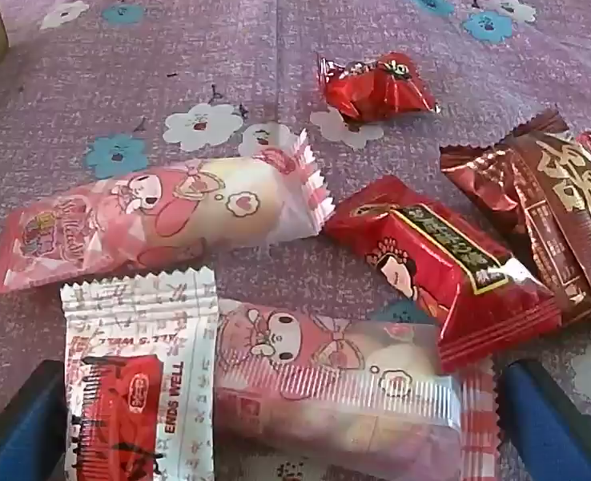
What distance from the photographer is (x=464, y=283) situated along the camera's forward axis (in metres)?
0.104

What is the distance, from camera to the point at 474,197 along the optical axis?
0.134 metres

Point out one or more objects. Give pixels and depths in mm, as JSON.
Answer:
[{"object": "desk", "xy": [170, 32], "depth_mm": 194}]

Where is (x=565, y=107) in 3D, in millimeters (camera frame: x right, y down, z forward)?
(107, -52, 170)

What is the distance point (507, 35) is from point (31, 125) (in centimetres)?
20.3

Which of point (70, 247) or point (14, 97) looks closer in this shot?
point (70, 247)

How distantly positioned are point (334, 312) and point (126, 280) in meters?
0.052

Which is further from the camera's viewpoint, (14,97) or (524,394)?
(14,97)

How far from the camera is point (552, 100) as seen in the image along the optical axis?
172mm

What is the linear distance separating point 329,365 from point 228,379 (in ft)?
0.068

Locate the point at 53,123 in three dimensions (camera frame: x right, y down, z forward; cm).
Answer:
(-8.9, -4.2, 16.3)

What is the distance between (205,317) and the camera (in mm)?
95

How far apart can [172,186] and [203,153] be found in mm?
34

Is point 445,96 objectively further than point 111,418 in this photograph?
Yes

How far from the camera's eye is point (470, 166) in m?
0.133

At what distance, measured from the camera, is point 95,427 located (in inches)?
3.43

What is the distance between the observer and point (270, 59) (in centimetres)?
17.9

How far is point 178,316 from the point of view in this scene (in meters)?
0.096
